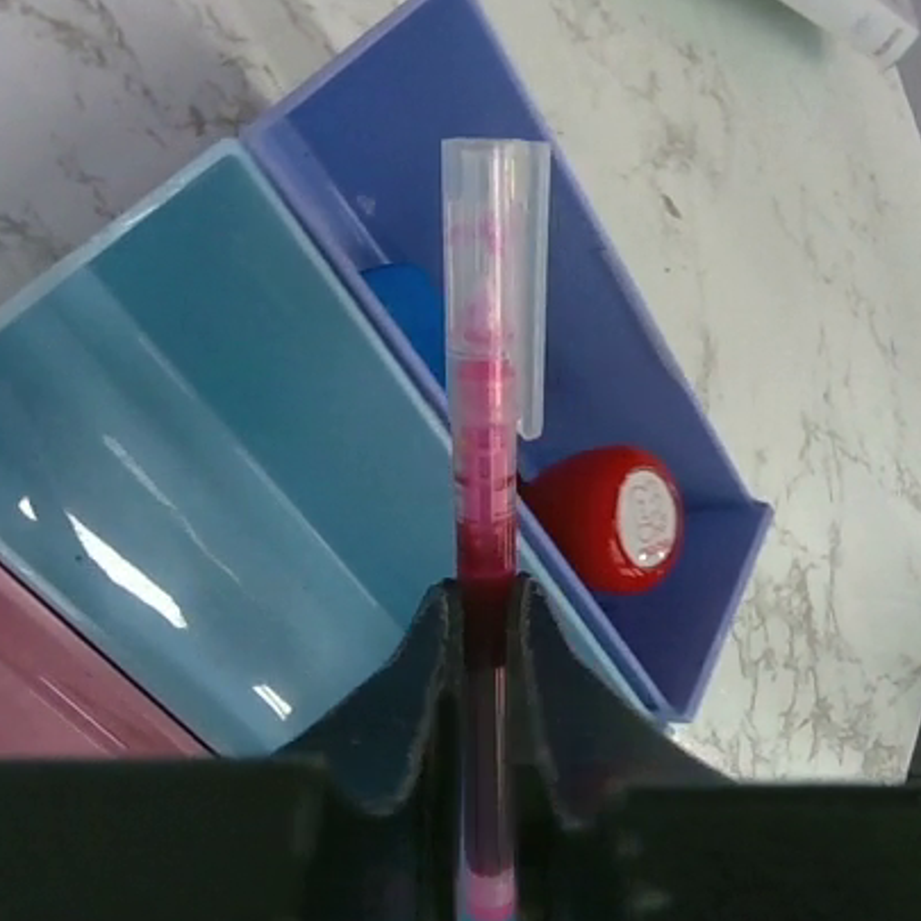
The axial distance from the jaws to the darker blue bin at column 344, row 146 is 13.6 centimeters.
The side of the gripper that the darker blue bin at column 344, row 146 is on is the left.
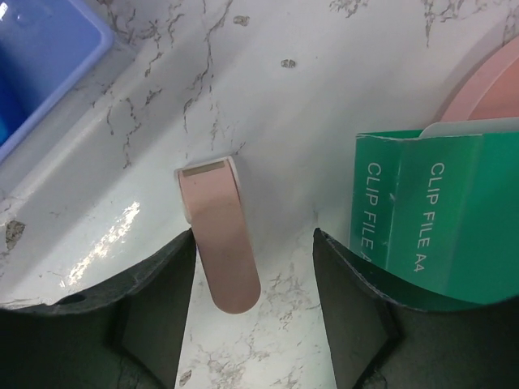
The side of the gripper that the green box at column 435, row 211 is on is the right.
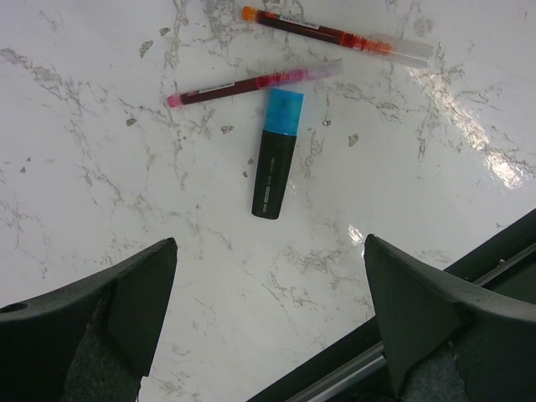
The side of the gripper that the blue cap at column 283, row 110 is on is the right.
